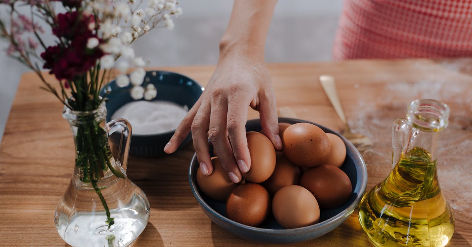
<question>The blue bowl with flour seen at column 165, row 93 less wide than 7 cm? Return a boolean.</question>
<answer>False</answer>
<question>Quick question, how long is the glass oil bottle?</question>
<answer>Roughly 15 cm.</answer>
<question>Could you tell me the width of the bowl of brown eggs seen at column 285, row 184?</question>
<answer>Roughly 18 cm.</answer>
<question>What would you say the width of the blue ceramic bowl seen at column 270, row 224 is?</question>
<answer>Roughly 17 cm.</answer>
<question>For my lab report, what is the width of the brown egg seen at column 327, row 185?</question>
<answer>Roughly 4 cm.</answer>
<question>Which is more close to camera, the glass oil bottle or the blue bowl with flour seen at column 165, row 93?</question>
<answer>The glass oil bottle.</answer>
